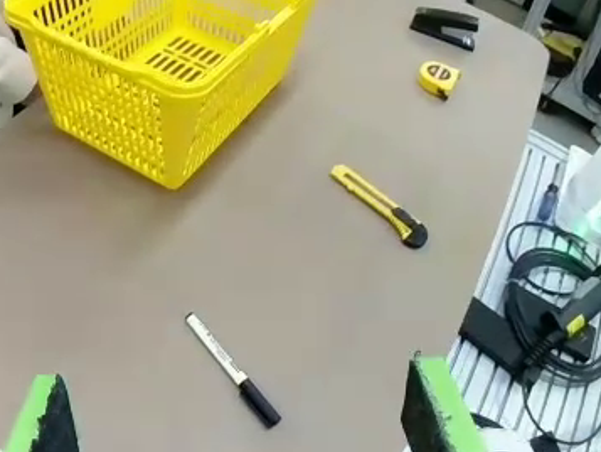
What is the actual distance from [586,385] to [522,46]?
61.6 cm

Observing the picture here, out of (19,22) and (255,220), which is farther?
(255,220)

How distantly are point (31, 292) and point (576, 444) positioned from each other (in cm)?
70.9

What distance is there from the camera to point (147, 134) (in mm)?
603

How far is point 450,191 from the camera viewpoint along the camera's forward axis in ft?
2.551

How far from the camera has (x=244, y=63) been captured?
2.016 ft

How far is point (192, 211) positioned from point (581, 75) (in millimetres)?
2121

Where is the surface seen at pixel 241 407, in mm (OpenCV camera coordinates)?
(-52, 168, 548)

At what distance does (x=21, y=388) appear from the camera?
1.664ft

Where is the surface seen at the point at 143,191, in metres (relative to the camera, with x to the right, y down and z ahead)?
(-0.177, -0.039, 0.676)

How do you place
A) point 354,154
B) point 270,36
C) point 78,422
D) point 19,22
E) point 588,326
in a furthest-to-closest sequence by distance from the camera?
point 588,326, point 354,154, point 270,36, point 19,22, point 78,422

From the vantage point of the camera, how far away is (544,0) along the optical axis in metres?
2.210

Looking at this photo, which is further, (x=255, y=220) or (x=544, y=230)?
(x=544, y=230)

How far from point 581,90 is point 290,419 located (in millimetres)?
2262

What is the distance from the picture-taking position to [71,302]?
0.573 metres

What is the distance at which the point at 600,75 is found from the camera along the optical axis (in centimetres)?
235.9

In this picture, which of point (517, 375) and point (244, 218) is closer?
point (244, 218)

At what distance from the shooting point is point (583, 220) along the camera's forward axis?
0.986 m

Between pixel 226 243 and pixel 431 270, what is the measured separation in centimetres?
23.6

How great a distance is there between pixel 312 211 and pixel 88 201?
0.257 m

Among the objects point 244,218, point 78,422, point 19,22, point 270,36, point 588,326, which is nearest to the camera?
point 78,422

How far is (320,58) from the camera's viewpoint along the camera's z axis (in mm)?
900

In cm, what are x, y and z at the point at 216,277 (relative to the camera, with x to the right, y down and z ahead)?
(-8.7, 5.4, 62.8)
